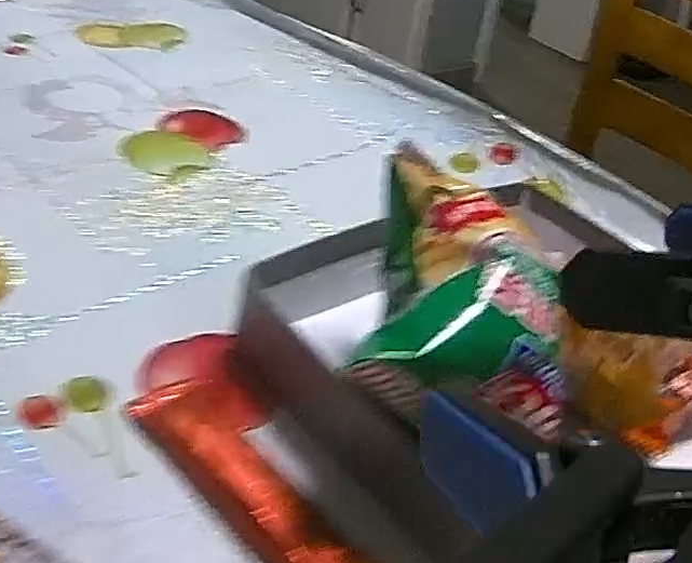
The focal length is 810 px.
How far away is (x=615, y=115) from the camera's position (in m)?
1.144

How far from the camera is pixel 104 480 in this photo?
0.878 ft

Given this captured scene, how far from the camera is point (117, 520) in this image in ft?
0.841

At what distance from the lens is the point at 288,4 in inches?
108.19

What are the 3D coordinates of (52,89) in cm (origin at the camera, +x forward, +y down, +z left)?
(50.3, -12.9, 19.5)

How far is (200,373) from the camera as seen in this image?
1.053ft

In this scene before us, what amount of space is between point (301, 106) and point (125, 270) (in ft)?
0.746

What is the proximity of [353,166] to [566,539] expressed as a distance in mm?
422

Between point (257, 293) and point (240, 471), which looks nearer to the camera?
point (240, 471)

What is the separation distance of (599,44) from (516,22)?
2.516 meters

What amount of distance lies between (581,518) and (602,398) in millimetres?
227

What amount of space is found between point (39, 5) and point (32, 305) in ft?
1.333

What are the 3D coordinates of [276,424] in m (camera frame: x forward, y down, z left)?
(0.308, 0.055, 0.026)

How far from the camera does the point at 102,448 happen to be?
27.8 cm

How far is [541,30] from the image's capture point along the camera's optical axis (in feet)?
11.185

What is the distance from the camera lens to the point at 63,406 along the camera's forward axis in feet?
0.953

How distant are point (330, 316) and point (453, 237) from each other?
0.307ft

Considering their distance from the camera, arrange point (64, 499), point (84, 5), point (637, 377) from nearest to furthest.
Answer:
1. point (64, 499)
2. point (637, 377)
3. point (84, 5)

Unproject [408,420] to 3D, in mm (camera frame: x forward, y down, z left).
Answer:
(252, 44, -21)

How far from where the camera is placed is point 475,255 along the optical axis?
27.3 cm

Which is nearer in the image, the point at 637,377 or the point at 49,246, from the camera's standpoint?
the point at 637,377

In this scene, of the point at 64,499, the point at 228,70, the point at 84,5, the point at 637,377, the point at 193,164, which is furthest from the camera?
the point at 84,5

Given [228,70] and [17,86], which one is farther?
[228,70]
